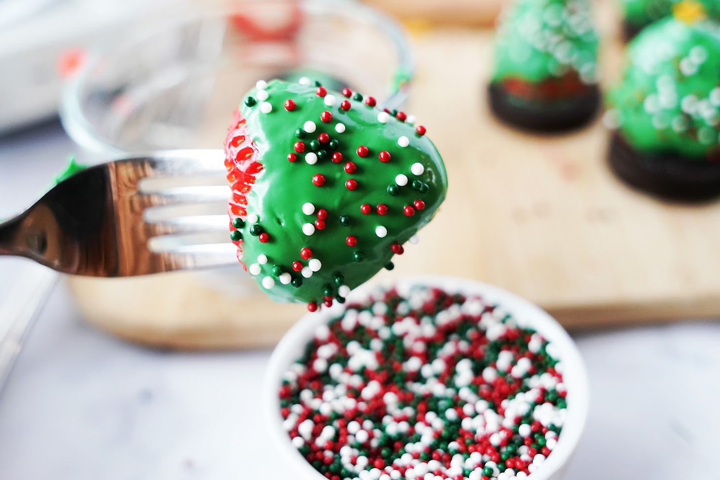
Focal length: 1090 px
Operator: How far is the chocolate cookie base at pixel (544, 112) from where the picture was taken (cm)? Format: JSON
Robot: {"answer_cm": 37.8}
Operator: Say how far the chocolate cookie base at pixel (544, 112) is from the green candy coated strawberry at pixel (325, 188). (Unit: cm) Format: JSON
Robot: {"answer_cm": 16.5}
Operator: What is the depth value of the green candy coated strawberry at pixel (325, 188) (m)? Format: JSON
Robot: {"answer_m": 0.233}
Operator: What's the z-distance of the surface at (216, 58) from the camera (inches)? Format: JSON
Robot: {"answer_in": 15.1}
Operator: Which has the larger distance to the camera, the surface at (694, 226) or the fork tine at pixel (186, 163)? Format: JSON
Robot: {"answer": "surface at (694, 226)"}
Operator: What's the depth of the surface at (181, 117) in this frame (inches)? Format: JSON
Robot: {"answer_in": 15.2}
